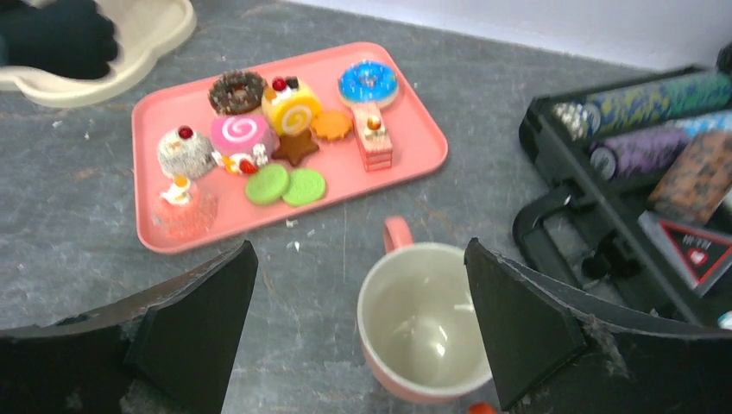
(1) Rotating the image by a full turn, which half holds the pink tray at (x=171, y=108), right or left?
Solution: left
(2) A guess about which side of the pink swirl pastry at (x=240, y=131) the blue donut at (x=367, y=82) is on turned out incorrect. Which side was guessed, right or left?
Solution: left
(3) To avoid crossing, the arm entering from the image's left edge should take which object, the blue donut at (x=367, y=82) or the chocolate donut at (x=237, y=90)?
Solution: the chocolate donut
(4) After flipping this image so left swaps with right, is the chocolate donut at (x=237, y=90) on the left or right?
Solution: right
